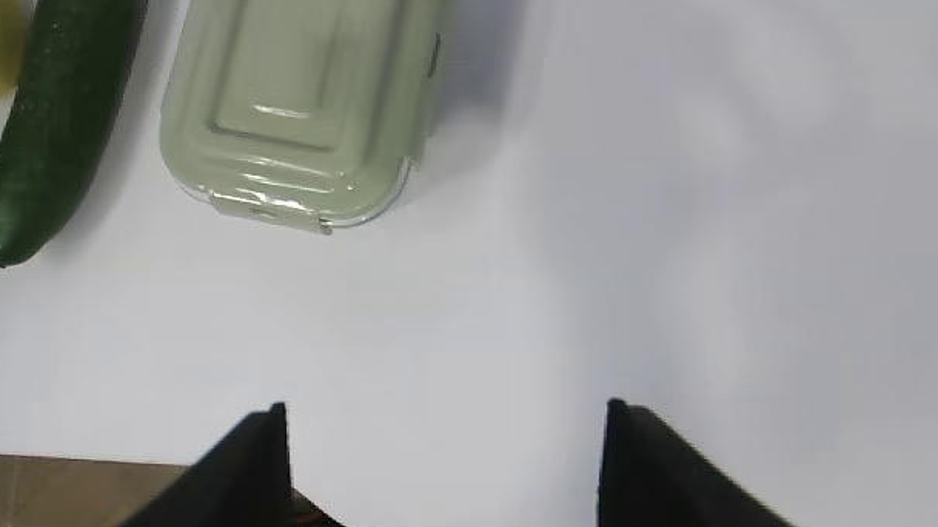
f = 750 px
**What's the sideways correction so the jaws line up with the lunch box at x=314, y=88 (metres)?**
left 0.044

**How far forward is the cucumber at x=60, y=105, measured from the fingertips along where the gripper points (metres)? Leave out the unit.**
0.241

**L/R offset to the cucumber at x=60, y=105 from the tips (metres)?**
left 0.160

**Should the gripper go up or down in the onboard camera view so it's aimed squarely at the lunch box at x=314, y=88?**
up

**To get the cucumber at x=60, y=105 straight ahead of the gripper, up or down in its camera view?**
up

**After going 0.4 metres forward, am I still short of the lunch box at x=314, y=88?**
No.

